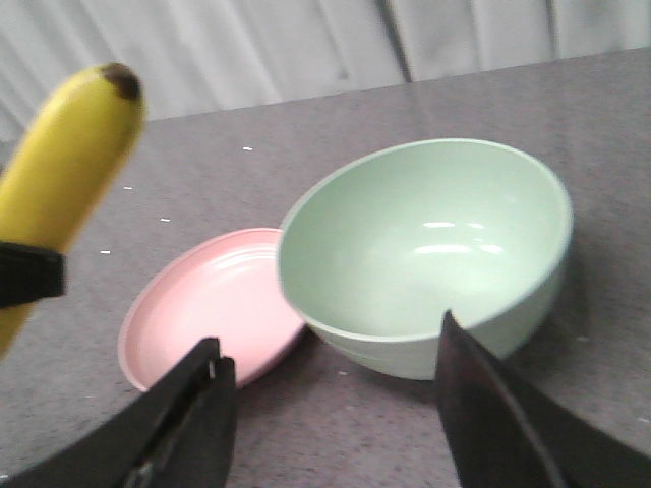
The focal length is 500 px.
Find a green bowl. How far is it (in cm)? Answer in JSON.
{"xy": [425, 228], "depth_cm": 43.1}
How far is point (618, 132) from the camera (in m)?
0.496
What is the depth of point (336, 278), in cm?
40.9
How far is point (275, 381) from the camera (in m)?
0.401
